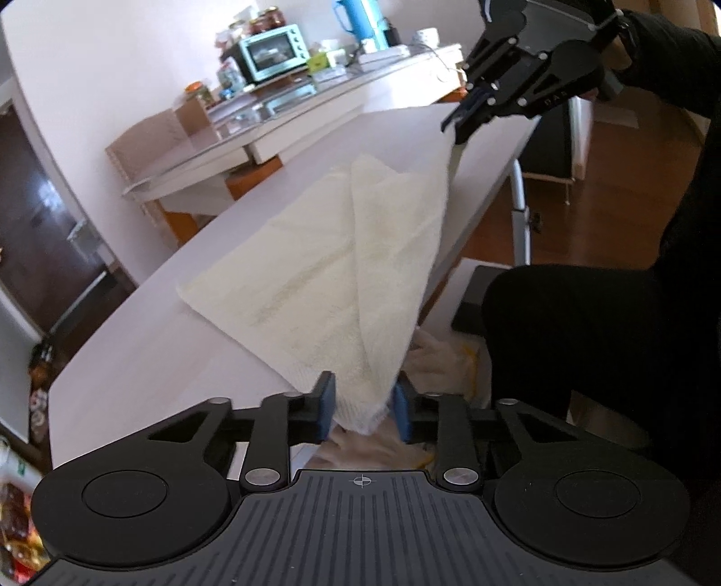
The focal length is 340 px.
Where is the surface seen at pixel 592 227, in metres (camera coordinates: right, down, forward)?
(0.938, -0.281, 1.126)

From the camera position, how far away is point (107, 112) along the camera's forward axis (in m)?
1.244

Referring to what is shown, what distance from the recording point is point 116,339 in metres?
0.327

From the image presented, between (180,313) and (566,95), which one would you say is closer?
(566,95)

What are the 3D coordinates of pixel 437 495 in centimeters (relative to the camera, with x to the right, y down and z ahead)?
(1.4, 3.6, 5.2)

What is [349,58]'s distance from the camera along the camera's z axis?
1.077 metres

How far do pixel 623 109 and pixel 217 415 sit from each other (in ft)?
9.338

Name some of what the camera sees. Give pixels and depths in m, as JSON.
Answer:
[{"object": "cream towel", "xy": [342, 261], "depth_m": 0.277}, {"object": "white table", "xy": [134, 352], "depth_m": 0.291}, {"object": "teal oven", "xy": [270, 47], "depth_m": 1.606}, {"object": "blue kettle", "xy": [360, 20], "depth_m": 0.938}]

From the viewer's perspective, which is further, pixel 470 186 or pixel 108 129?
pixel 108 129

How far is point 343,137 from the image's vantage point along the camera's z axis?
575 mm

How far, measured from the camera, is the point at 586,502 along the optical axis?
42 millimetres

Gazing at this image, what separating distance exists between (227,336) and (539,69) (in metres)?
0.326

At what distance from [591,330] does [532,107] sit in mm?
256

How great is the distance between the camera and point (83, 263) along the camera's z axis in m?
2.419

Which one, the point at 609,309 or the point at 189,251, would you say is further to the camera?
the point at 189,251

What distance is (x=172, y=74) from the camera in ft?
4.765

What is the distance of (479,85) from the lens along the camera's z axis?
0.234 m

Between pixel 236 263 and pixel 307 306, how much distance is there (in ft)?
0.425
